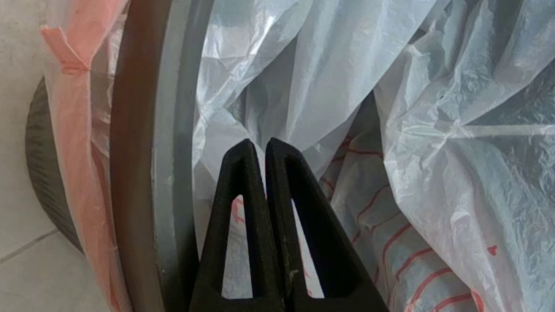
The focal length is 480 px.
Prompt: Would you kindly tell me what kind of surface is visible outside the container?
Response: It is a light-coloured tiled floor.

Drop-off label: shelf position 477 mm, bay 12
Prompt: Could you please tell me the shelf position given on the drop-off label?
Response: 477 mm

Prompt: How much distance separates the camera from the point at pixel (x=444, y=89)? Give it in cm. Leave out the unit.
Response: 25.2

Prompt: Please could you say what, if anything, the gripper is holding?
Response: Nothing that can be seen

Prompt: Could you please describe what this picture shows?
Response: A black two-fingered gripper points into a round-rimmed container lined with translucent plastic, with some red-marked plastic inside and a reddish piece of plastic hanging over the rim.

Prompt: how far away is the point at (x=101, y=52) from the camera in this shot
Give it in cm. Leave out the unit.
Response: 9.0

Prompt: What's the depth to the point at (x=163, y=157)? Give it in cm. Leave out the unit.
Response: 8.7

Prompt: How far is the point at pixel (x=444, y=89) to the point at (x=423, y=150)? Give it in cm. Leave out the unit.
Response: 3.2

